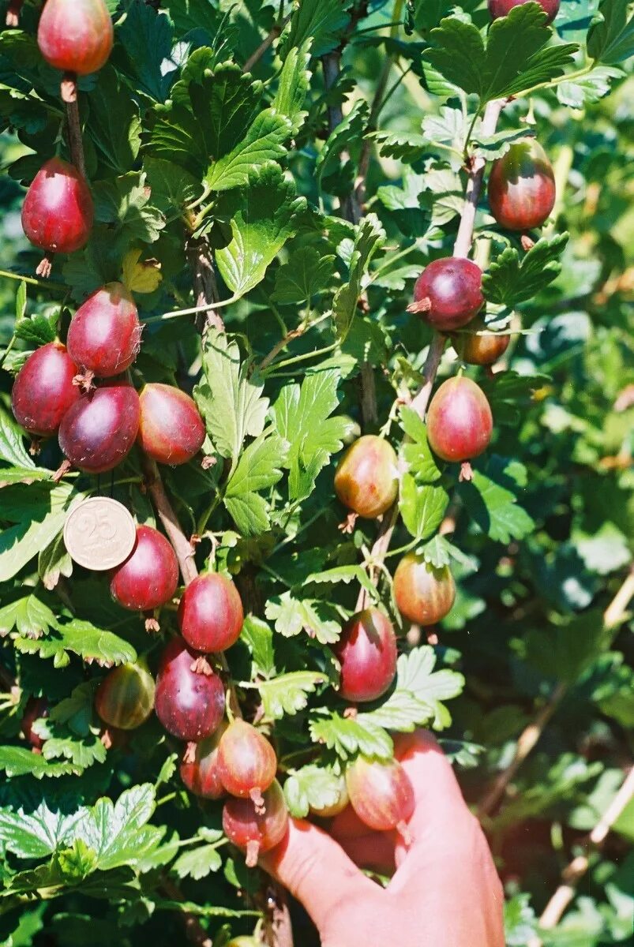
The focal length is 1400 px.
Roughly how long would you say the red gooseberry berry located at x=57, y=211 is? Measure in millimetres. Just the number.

32

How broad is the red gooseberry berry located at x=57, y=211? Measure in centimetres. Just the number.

2.0

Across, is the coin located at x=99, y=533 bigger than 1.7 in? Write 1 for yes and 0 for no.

0

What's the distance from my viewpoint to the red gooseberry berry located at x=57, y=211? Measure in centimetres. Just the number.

38.5

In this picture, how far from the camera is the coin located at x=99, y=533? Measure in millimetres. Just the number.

408

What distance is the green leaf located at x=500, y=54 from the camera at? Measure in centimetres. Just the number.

42.5

